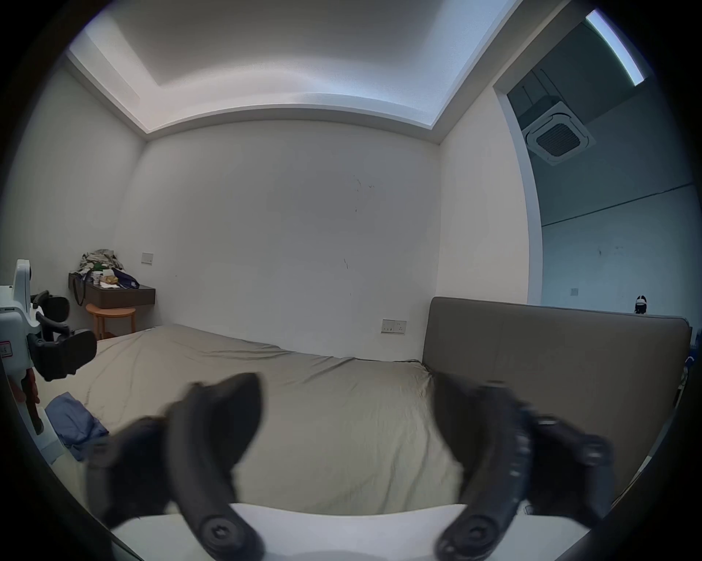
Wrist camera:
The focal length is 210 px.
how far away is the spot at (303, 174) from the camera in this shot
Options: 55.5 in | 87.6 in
55.5 in
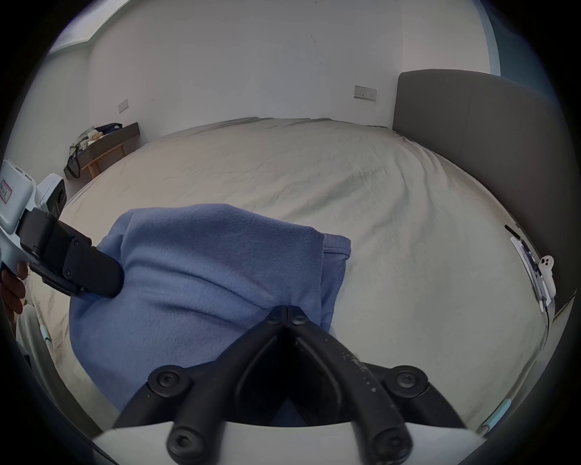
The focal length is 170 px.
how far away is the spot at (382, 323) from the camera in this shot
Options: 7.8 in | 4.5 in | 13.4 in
4.5 in
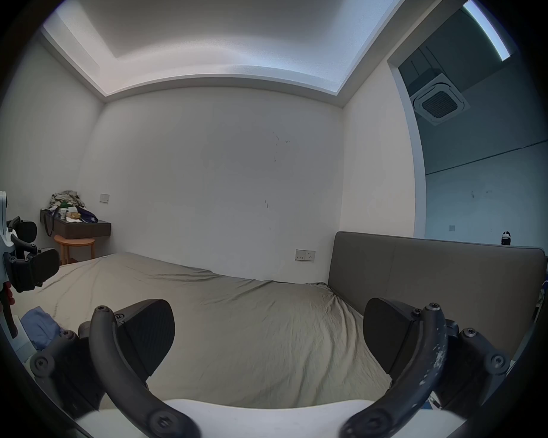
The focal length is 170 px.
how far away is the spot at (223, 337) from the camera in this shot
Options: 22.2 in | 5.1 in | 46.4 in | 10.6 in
22.2 in
